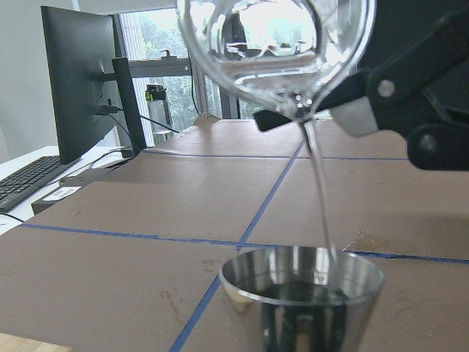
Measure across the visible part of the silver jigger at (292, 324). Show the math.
Actual size ≈ 3.5 cm
Edges: (234, 324), (365, 324)
Size in pixels = 365 - 234 = 131 px
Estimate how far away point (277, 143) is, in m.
1.039
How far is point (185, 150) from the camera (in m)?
1.042
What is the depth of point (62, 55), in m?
0.824
